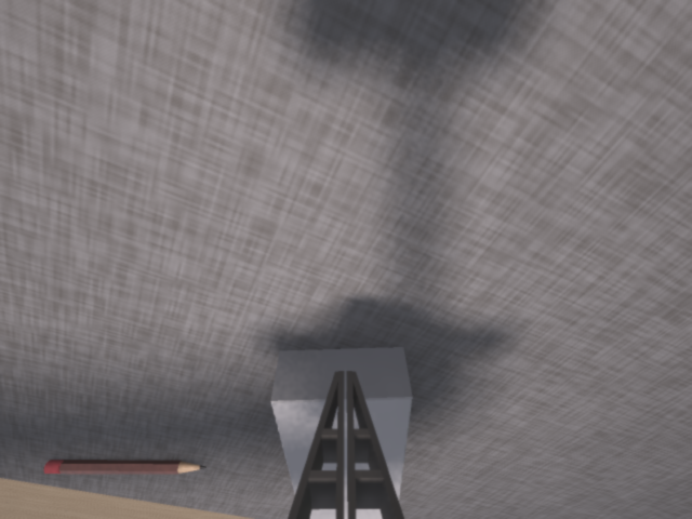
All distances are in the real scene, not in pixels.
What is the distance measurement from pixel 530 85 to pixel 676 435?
0.301 metres

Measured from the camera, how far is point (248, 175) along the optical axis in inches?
5.87

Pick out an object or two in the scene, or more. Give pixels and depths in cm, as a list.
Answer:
- box (308, 397): 18.5 cm
- pencil (119, 466): 27.7 cm

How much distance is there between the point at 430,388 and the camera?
0.235 meters

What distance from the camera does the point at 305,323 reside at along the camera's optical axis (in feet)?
0.654

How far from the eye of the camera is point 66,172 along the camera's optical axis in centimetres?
14.7

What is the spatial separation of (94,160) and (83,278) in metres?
0.066

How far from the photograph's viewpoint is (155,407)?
0.797ft

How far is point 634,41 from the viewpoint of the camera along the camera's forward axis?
0.123 meters

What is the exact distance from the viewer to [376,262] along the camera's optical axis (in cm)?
17.6

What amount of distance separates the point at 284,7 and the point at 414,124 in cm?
5.8

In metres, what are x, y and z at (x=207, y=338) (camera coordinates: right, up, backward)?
(-0.078, -0.045, -0.205)

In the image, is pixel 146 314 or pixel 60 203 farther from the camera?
pixel 146 314

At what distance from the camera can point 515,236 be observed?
16.8 centimetres

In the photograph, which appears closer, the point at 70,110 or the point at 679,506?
the point at 70,110

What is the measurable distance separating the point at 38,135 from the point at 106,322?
0.330 ft

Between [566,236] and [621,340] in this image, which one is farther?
[621,340]

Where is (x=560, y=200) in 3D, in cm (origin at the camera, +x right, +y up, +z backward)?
(9.3, 2.5, -15.8)
